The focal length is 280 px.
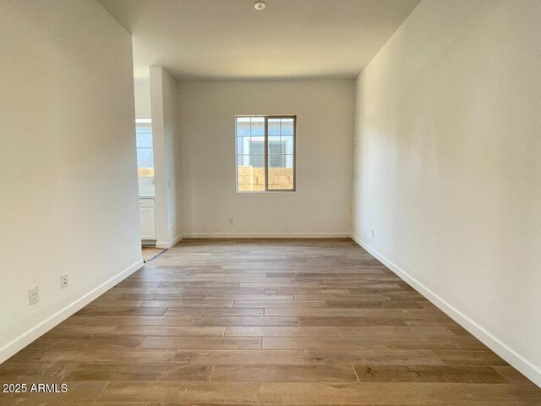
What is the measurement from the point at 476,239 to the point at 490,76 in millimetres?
1116

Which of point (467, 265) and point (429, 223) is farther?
point (429, 223)

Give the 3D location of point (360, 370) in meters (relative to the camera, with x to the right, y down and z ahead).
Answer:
(0.53, 0.99, 1.64)

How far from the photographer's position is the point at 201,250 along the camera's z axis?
444 cm

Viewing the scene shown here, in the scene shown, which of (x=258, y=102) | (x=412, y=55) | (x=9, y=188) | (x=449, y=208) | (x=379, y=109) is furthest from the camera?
(x=258, y=102)

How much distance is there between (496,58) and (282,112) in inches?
145

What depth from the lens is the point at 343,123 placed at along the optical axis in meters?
5.16

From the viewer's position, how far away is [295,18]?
3.02 m

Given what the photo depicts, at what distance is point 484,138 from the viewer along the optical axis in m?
1.91

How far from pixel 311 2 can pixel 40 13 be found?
2305 millimetres

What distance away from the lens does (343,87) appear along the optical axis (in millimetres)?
5094

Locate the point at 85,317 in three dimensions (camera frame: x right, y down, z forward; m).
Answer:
(-1.53, 0.95, 2.29)

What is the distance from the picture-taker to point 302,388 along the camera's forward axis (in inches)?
59.1

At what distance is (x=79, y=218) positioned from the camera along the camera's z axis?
2455 mm

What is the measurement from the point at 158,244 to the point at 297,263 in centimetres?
243

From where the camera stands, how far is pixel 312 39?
3.50 meters

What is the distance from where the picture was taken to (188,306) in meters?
2.48

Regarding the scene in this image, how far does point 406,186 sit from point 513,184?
137 centimetres

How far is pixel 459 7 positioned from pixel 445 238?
1831 millimetres

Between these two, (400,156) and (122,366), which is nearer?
(122,366)

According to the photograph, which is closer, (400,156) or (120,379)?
(120,379)

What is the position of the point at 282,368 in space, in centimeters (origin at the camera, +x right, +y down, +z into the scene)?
(7, 99, 166)

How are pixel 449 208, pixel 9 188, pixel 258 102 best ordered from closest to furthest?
1. pixel 9 188
2. pixel 449 208
3. pixel 258 102
